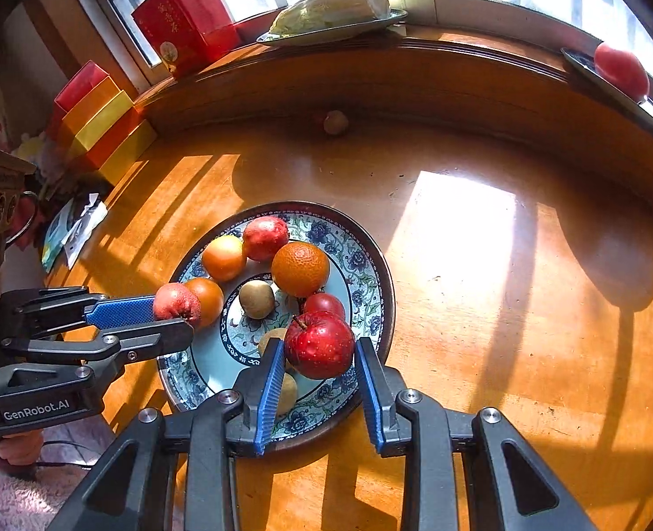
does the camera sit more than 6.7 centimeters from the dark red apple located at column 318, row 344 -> Yes
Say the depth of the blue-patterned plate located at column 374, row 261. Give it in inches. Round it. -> 7 inches
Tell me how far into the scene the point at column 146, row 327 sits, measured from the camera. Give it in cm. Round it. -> 11 centimeters
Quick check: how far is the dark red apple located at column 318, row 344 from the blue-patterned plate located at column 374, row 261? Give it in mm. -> 75 millimeters
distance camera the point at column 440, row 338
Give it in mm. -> 150 millimeters
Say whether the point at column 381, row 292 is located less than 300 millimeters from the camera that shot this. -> Yes
